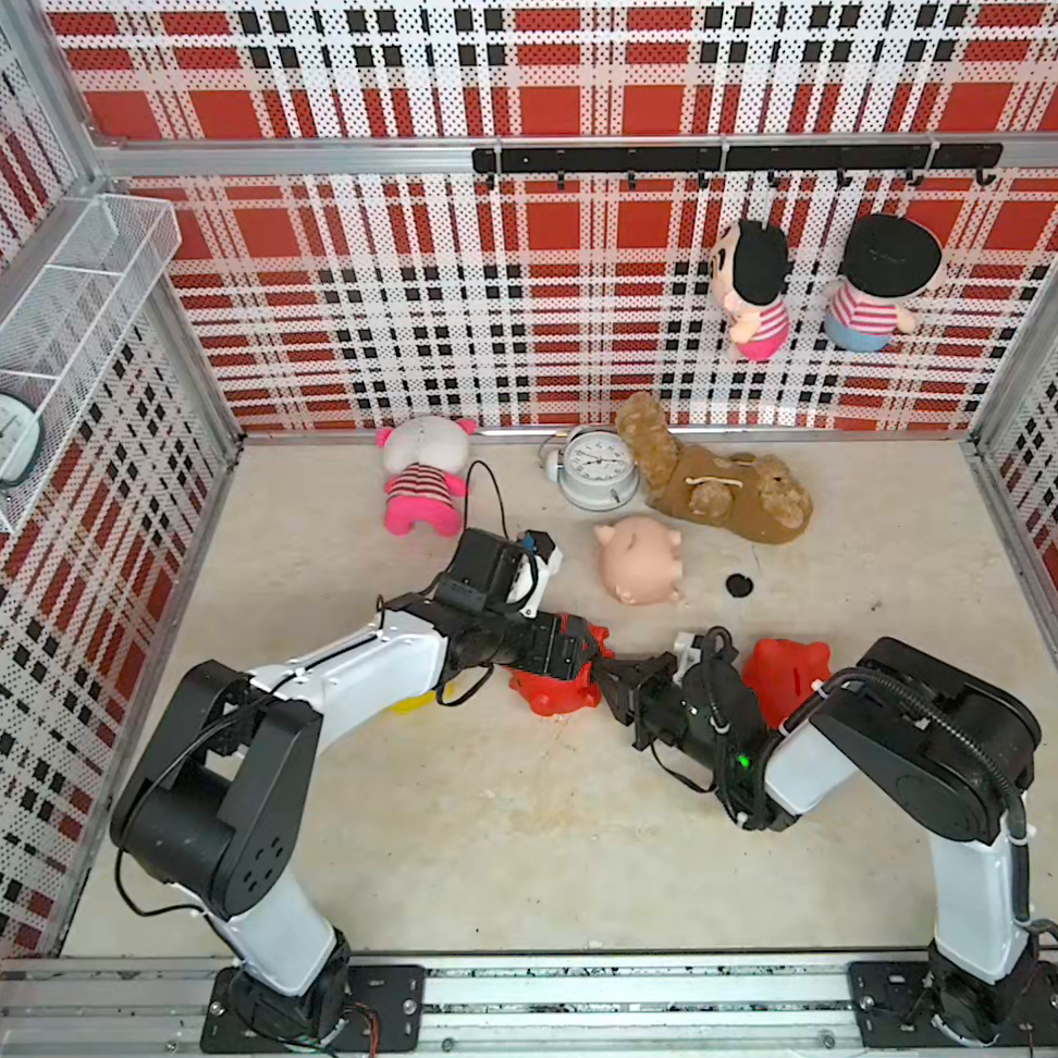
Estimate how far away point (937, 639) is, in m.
1.014
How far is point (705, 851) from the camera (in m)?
0.851
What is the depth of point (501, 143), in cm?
90.3
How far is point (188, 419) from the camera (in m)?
1.166
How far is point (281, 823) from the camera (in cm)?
47.9
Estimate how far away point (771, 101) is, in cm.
88.9
